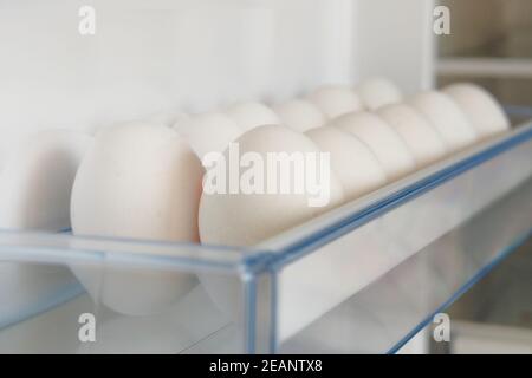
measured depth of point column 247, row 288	34.8 centimeters
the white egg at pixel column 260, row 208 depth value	41.3 centimeters
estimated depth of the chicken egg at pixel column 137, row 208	42.6 centimeters
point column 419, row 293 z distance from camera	45.7 centimeters
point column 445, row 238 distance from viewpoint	48.7 centimeters
